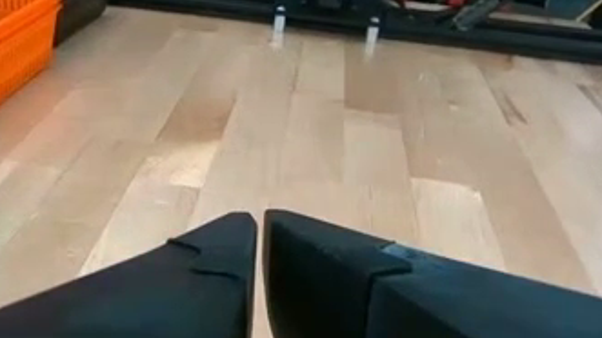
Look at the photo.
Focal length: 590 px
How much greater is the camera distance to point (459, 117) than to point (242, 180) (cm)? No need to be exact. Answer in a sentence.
The camera's distance to point (459, 117) is greater than its distance to point (242, 180) by 15cm.
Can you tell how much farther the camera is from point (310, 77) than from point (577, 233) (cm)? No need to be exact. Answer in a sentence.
Point (310, 77) sits deeper in the scene than point (577, 233), by 18cm.
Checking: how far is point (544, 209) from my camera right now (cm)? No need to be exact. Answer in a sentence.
The depth of point (544, 209) is 45cm.
